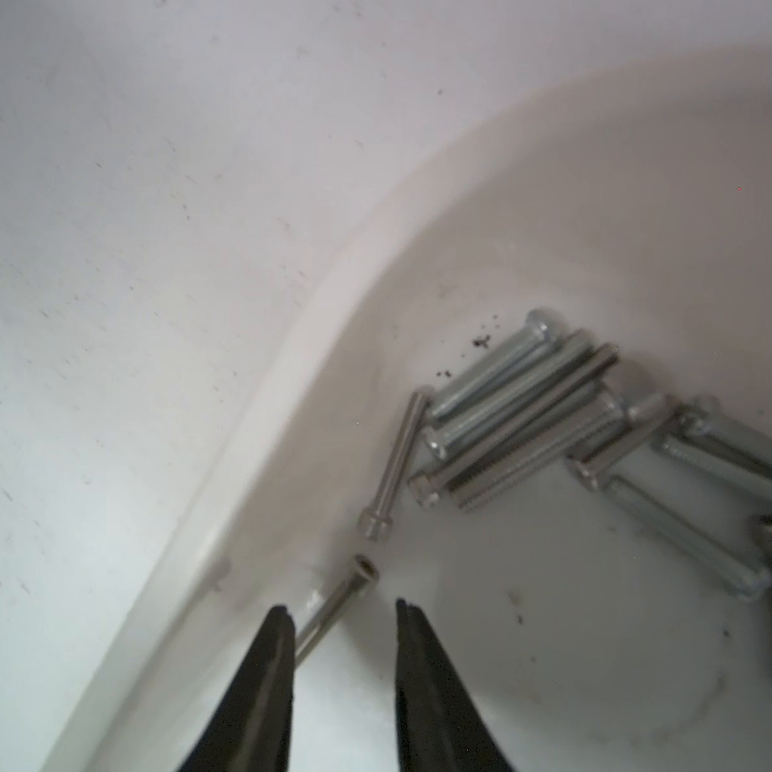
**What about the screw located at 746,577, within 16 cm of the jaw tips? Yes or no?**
Yes.

